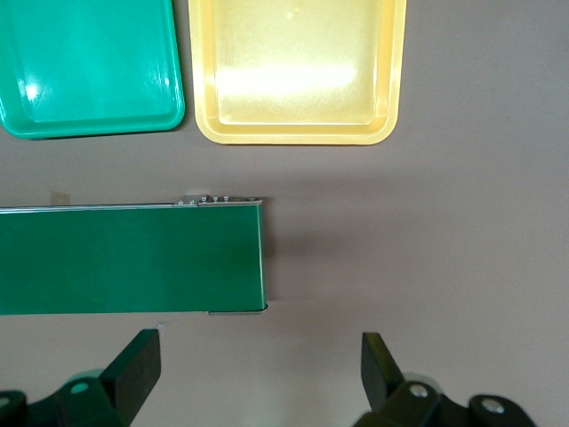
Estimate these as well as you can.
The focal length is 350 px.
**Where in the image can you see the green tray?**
(90, 67)

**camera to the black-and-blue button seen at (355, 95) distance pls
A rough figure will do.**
I'd need a view that shows the black-and-blue button, and this one doesn't.

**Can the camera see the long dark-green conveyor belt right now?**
yep

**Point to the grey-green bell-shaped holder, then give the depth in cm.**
I can't tell, because I don't see any grey-green bell-shaped holder.

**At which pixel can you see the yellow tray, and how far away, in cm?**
(293, 72), 46 centimetres

